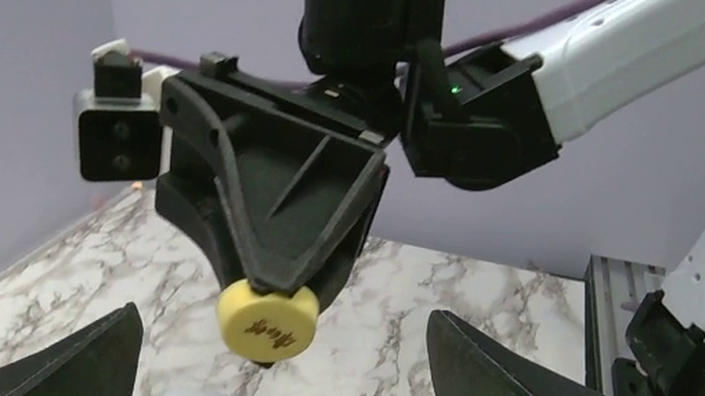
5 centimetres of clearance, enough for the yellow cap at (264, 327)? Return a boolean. True
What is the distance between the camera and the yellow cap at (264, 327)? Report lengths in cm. 16.9
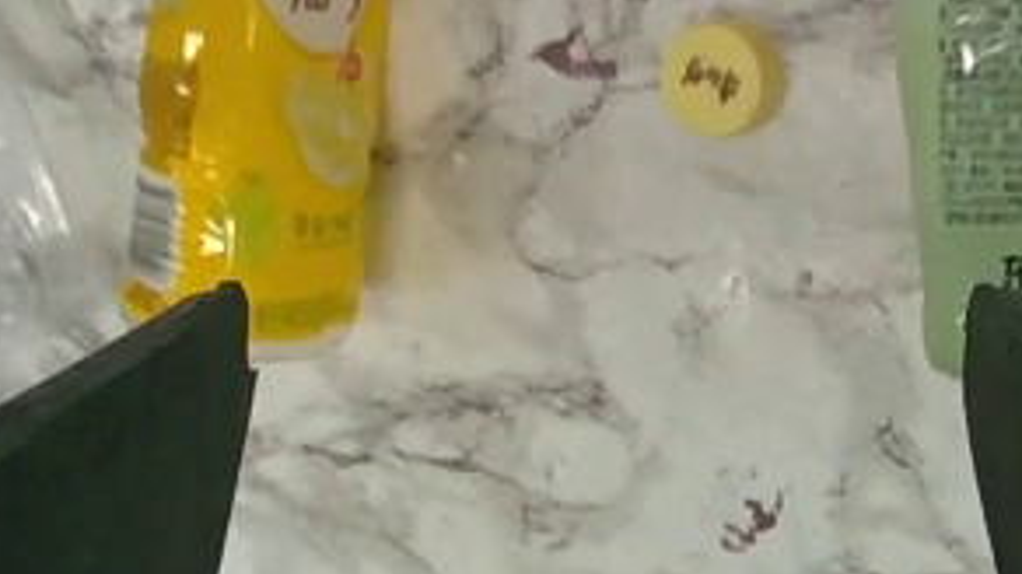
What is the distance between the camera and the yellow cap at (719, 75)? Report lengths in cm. 34.2
